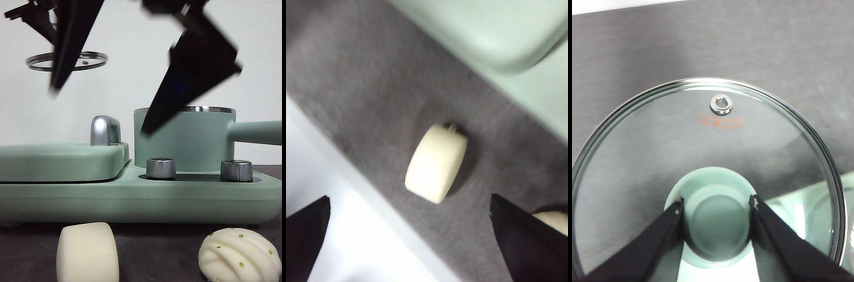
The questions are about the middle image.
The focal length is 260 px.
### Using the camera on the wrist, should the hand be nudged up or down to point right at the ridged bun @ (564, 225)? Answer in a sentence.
The gripper should go down.

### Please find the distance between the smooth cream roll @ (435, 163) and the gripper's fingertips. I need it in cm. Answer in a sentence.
Distance is 8.4 centimetres.

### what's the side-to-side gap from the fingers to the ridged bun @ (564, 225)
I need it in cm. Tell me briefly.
11.0 centimetres to the right, more or less.

